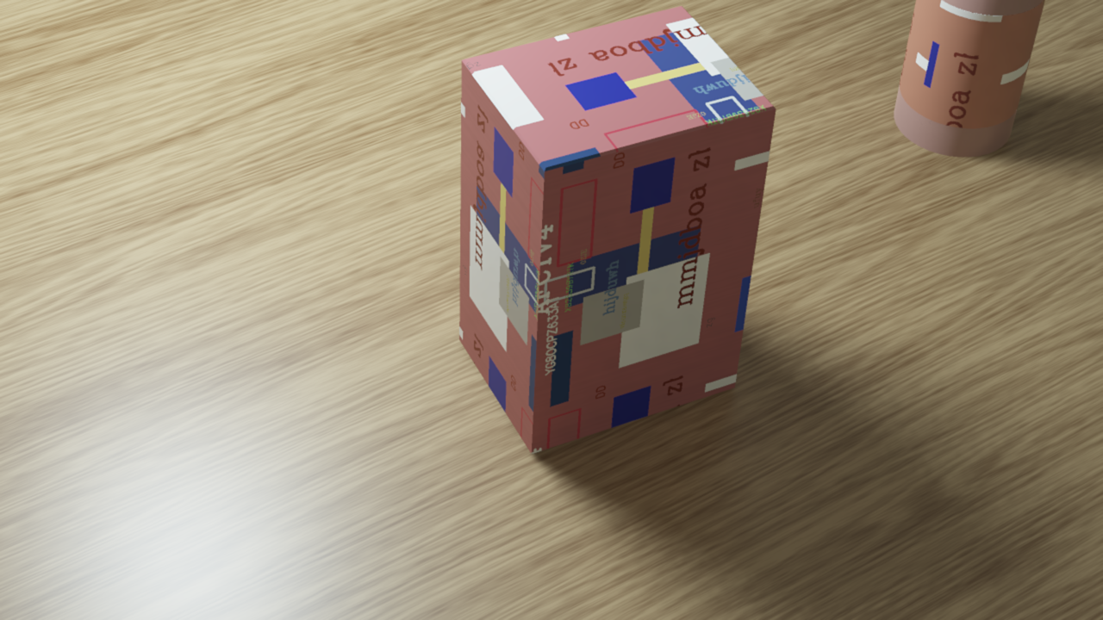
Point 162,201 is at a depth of 74.6 centimeters.
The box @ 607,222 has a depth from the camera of 59.5 centimeters.
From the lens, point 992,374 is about 69.2 centimeters away.
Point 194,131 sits 77.9 centimeters from the camera.
